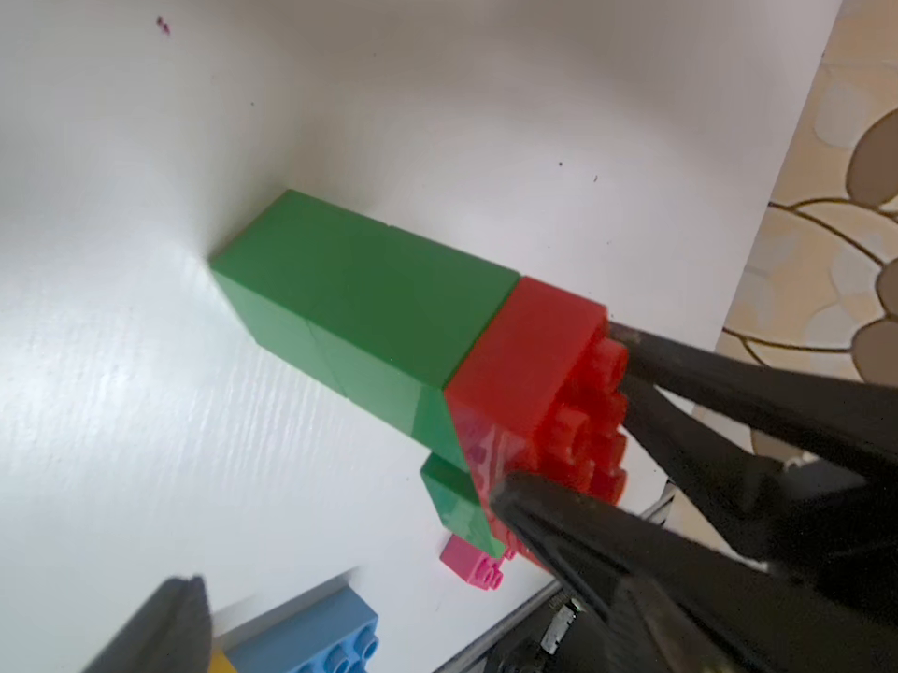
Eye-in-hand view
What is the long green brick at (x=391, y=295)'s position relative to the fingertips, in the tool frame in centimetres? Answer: Left: 0.5cm, up: 1.6cm and forward: 6.3cm
